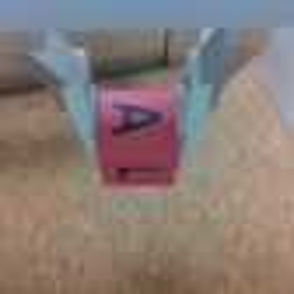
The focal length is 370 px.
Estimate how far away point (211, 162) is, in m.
0.329
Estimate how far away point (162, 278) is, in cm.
27.1
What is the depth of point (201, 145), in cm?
34.0
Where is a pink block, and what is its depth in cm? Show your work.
Location: (138, 141)
Endpoints: (99, 138), (176, 138)
Span in the image = 176 − 99 = 77 px
Physical span ≈ 3.4 cm
Depth = focal length × physical span / span in the image = 370 × 3.4 / 77 = 16.3 cm
